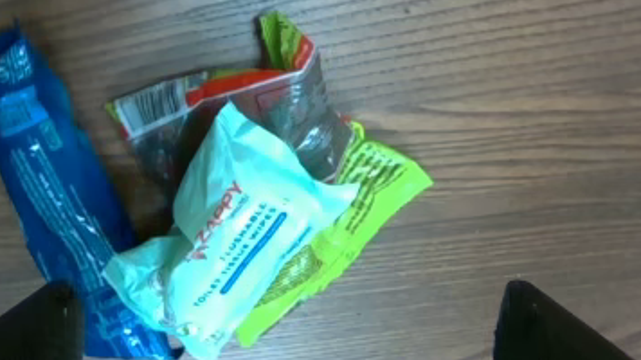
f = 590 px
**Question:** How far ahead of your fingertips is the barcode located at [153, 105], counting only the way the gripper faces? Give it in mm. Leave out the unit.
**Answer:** 195

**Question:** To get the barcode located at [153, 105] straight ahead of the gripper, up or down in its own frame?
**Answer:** down

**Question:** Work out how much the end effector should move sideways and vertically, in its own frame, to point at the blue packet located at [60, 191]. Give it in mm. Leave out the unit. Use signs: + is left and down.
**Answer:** 105, 87

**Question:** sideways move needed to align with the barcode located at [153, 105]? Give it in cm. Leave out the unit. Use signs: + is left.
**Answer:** 6.4

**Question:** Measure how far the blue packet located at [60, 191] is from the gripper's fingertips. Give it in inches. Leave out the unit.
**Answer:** 8.3

